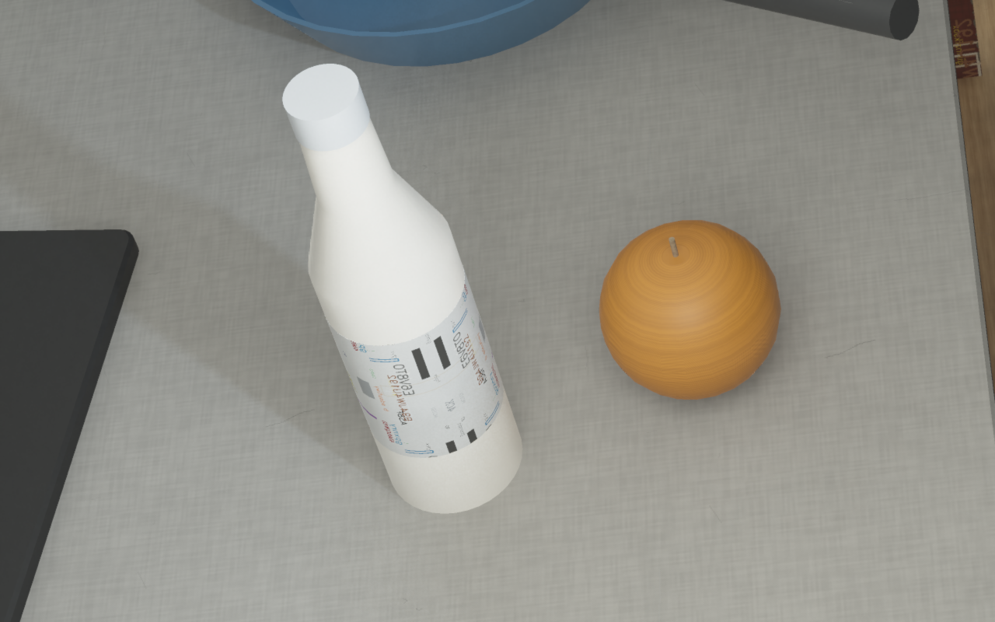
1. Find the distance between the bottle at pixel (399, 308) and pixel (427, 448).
0.3 feet
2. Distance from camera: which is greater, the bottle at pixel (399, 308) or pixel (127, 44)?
pixel (127, 44)
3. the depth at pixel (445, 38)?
4.7 feet
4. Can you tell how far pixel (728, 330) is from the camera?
4.1 feet
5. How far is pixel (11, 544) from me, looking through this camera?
4.3 feet
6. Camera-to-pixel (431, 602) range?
4.1 feet
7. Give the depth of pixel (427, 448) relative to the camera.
4.1 feet
